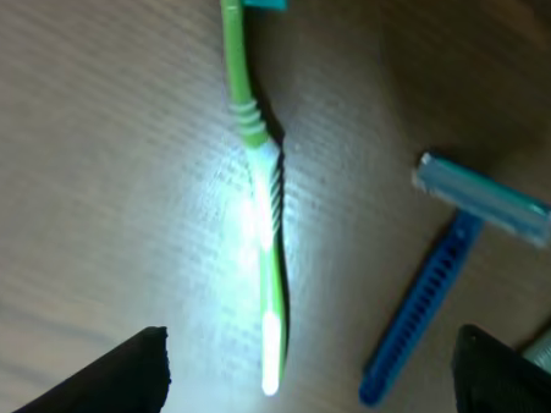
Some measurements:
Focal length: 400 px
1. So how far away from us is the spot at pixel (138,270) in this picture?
~16.5 cm
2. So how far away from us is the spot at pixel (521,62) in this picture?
~11.3 cm
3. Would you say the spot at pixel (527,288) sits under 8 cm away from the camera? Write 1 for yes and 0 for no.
0
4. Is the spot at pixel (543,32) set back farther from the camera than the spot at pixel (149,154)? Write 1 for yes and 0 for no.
0
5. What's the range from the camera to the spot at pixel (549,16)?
~10.7 cm
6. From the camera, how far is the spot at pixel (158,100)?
~13.2 cm
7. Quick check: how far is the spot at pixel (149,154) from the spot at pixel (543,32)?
~12.9 cm
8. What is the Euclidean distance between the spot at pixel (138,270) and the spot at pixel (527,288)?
~15.6 cm
